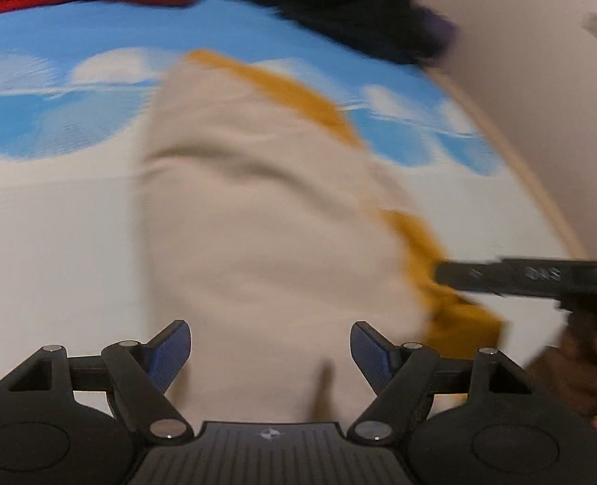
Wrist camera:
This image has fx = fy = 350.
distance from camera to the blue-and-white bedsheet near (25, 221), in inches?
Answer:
9.7 in
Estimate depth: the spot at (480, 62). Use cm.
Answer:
121.6 cm
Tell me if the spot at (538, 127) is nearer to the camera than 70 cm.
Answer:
no
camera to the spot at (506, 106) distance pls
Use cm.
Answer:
117.2 cm
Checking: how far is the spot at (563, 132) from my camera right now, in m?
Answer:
0.979 m
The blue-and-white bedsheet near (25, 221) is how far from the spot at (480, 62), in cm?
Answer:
161.7 cm
